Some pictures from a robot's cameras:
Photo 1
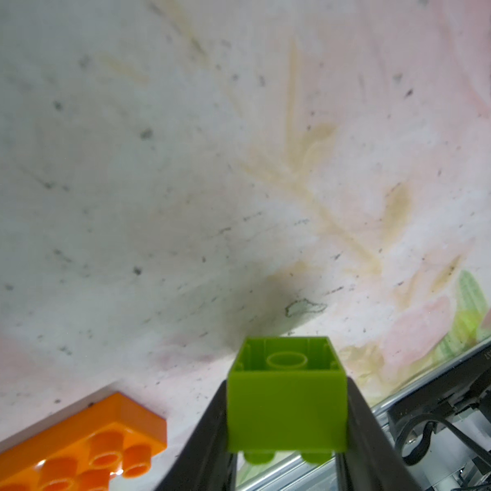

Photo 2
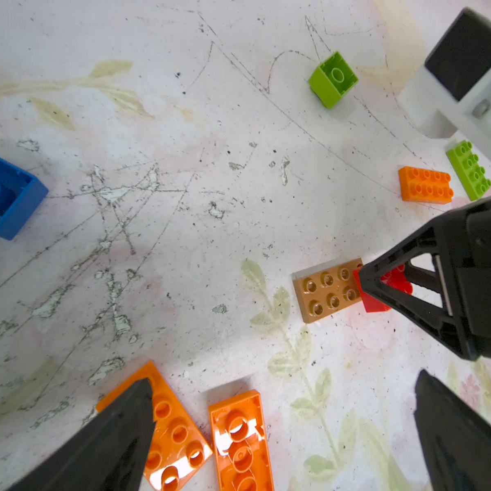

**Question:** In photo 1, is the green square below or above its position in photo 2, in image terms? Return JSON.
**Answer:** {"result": "below"}

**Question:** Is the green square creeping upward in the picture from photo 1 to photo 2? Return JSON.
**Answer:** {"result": "yes"}

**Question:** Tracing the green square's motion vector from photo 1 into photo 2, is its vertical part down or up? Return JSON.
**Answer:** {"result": "up"}

